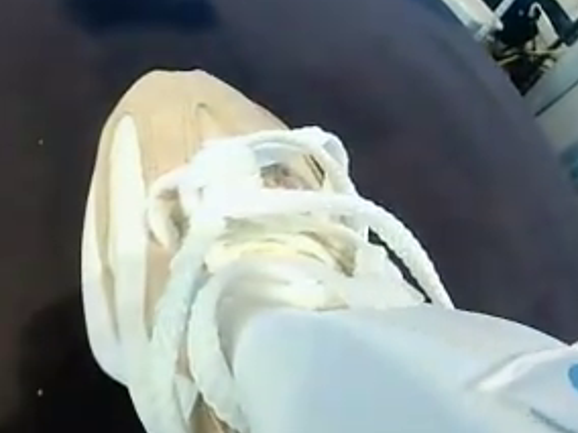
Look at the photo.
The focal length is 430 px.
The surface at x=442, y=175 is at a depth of 27 cm.
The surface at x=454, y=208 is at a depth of 27 cm.
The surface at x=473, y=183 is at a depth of 29 cm.
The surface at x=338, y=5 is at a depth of 33 cm.
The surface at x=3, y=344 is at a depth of 14 cm.
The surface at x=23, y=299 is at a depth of 15 cm.
